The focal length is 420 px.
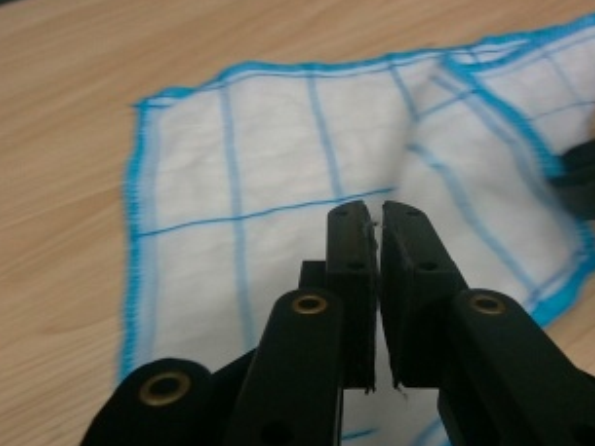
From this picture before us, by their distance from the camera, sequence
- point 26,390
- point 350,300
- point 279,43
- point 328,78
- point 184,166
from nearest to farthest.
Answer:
point 350,300, point 26,390, point 184,166, point 328,78, point 279,43

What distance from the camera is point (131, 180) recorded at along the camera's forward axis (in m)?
0.209

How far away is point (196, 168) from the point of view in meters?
0.208

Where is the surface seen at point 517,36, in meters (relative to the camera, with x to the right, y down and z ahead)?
(0.128, -0.108, 0.234)

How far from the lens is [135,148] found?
220mm

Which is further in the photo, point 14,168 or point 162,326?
point 14,168

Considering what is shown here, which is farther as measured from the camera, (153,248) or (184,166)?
(184,166)

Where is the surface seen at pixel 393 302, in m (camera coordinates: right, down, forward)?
(0.020, 0.016, 0.085)

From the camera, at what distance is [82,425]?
0.154 m

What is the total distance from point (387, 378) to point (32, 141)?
0.212 metres

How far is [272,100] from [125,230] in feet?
0.324

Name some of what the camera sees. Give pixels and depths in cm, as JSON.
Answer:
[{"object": "cloth", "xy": [252, 174], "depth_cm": 20.3}]

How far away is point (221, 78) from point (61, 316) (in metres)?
0.143

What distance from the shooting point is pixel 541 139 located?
0.194 metres

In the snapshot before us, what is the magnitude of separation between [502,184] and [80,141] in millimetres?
209

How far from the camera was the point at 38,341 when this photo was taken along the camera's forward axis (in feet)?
0.565

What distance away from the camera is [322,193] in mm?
192

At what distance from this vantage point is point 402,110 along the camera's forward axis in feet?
0.703
